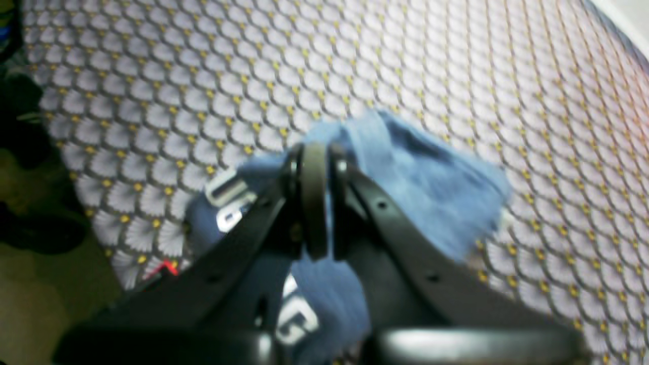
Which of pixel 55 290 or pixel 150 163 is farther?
pixel 55 290

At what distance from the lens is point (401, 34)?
0.344m

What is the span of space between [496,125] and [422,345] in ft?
1.062

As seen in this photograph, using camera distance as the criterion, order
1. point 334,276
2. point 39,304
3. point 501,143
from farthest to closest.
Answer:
point 39,304 → point 501,143 → point 334,276

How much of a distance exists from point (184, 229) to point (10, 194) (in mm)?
1197

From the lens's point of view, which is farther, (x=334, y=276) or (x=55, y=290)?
(x=55, y=290)

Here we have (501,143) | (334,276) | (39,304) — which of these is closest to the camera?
(334,276)

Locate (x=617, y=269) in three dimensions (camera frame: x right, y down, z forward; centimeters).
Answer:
(26.4, 7.9, 24.6)

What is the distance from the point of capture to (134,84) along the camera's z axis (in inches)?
11.13

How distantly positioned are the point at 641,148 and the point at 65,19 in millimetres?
666

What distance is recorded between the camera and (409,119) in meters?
0.292

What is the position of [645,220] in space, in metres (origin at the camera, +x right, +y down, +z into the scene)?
(0.318, 0.037, 0.269)

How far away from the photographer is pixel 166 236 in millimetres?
229

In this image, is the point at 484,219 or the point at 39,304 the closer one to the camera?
the point at 484,219

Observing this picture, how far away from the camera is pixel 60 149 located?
9.84 inches

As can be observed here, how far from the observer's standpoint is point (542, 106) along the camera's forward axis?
1.039 ft

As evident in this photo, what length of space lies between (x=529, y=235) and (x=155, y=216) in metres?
0.331

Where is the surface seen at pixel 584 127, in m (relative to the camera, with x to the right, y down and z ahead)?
(0.293, -0.063, 0.310)

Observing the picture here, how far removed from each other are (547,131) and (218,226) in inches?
13.83

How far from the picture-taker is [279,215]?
0.084 m

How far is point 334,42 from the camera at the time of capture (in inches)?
12.97

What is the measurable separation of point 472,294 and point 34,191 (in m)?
1.365

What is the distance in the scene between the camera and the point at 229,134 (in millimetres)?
272
